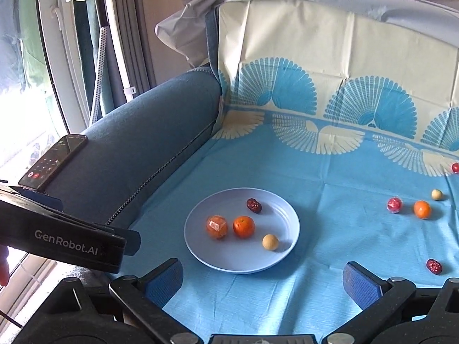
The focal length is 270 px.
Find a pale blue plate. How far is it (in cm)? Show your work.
Position in the image: (234, 254)
Opposite edges: (183, 230), (299, 230)
Apparent span = 299 - 183 = 116 px
Actual span ~ 19.1 cm
Distance = focal length * actual span / apparent span = 270 * 19.1 / 116 = 44.5 cm
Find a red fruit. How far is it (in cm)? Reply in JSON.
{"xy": [434, 266], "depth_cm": 35.8}
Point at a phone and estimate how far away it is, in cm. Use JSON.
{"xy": [44, 170], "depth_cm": 33.2}
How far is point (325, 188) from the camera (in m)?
0.541
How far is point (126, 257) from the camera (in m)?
0.396
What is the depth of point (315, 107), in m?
0.705
